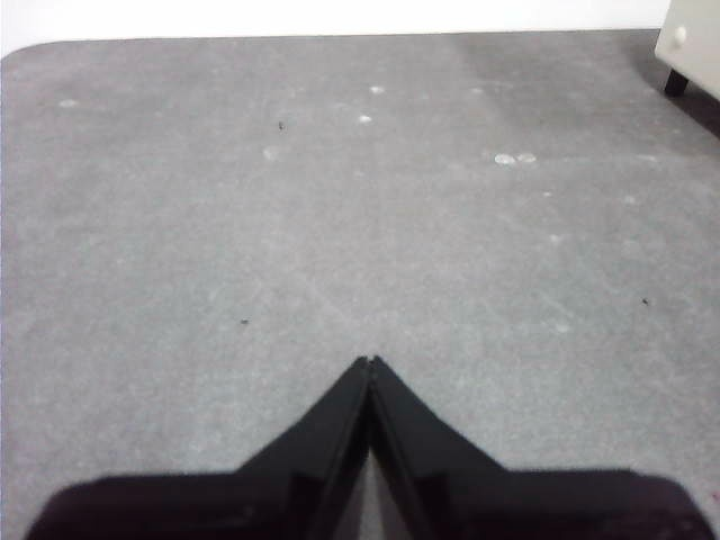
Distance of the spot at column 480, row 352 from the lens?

10.2 in

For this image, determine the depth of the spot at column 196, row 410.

9.2 in

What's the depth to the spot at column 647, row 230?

13.2 in

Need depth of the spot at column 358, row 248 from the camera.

12.7 in

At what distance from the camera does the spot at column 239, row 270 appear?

12.1 in

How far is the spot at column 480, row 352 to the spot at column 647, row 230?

6.4 in

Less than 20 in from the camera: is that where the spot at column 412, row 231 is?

yes

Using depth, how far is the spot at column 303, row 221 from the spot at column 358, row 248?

1.9 in

